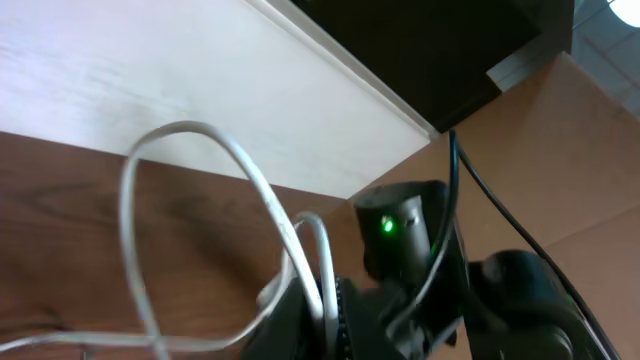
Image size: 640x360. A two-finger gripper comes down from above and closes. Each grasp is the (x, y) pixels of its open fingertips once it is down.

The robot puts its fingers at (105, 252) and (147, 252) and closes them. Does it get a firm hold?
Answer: Yes

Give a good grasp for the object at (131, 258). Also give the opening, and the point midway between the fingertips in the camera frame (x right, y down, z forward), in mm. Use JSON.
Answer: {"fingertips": [[122, 219], [126, 274]], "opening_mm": 90, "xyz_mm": [-296, 98, 482]}

